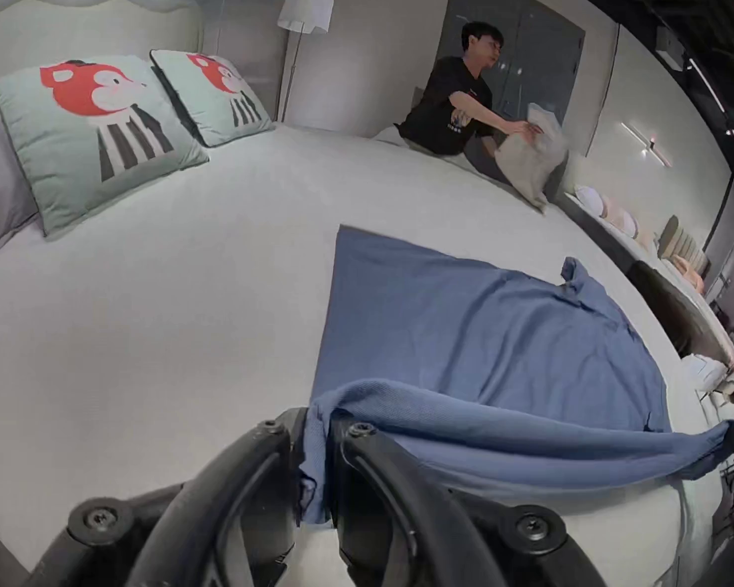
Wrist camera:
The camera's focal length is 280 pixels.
[request] depth from camera for the surface at (360, 106)
Tell me briefly.
[reply] Roughly 228.0 centimeters from the viewpoint.
[request] depth from camera for the surface at (98, 249)
Tell me briefly.
[reply] Roughly 25.3 centimeters from the viewpoint.
[request] depth from camera for the surface at (258, 463)
Tell me briefly.
[reply] Roughly 6.6 centimeters from the viewpoint.
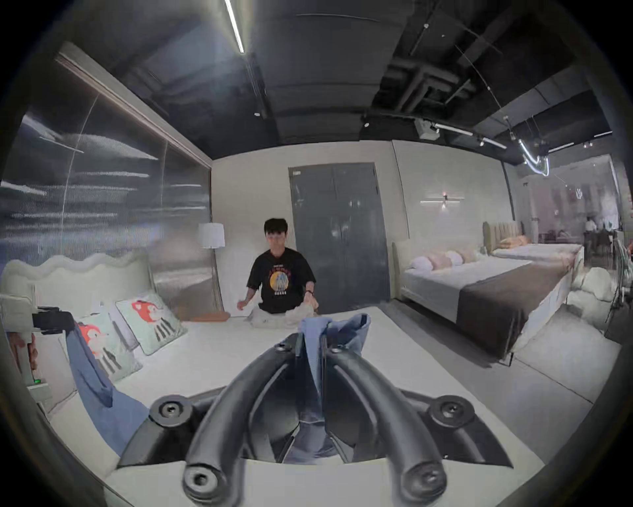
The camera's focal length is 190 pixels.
[request] depth from camera for the surface at (455, 328)
Tell me briefly.
[reply] Roughly 146.3 centimeters from the viewpoint.
[request] depth from camera for the surface at (307, 157)
Tell me briefly.
[reply] Roughly 283.1 centimeters from the viewpoint.
[request] depth from camera for the surface at (464, 357)
Tell me briefly.
[reply] Roughly 104.5 centimeters from the viewpoint.
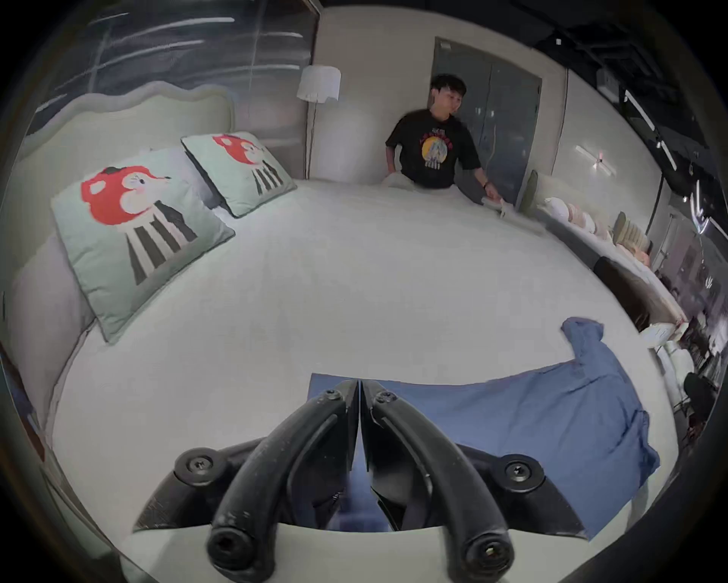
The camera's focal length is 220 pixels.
[request] depth from camera for the surface at (416, 364)
Tell me briefly.
[reply] Roughly 26.6 centimeters from the viewpoint.
[request] depth from camera for the surface at (428, 270)
Tell me briefly.
[reply] Roughly 44.4 centimeters from the viewpoint.
[request] depth from camera for the surface at (468, 148)
Tell me briefly.
[reply] Roughly 103.9 centimeters from the viewpoint.
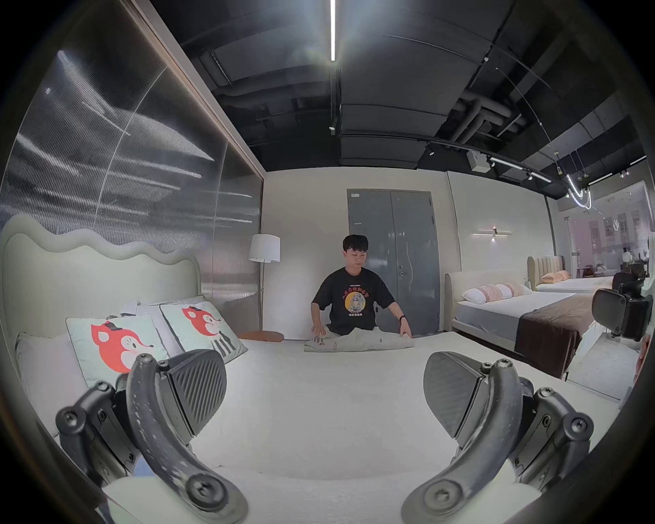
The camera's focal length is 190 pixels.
[request] depth from camera for the surface at (469, 248)
Tell me briefly.
[reply] Roughly 275.2 centimeters from the viewpoint.
[request] depth from camera for the surface at (293, 313)
Tell me briefly.
[reply] Roughly 276.6 centimeters from the viewpoint.
[request] depth from camera for the surface at (218, 137)
Tell me briefly.
[reply] Roughly 160.5 centimeters from the viewpoint.
